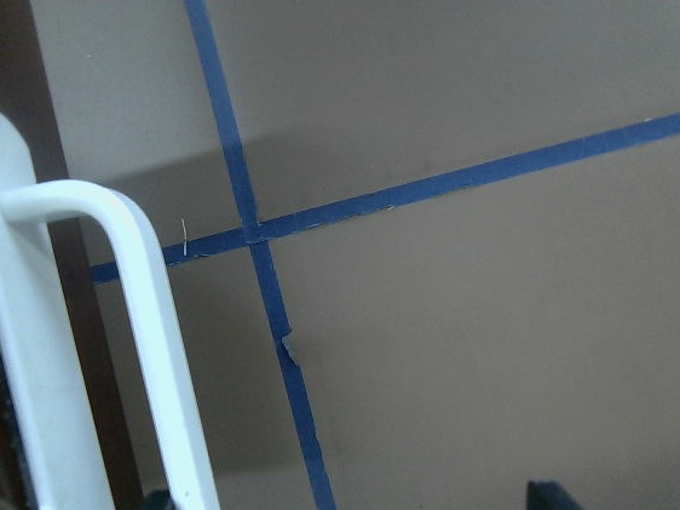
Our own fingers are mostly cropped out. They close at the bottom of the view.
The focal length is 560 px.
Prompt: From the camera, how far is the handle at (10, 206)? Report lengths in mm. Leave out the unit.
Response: 142

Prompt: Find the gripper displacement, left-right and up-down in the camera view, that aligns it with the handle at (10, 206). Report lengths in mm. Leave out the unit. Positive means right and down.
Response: (-88, -82)

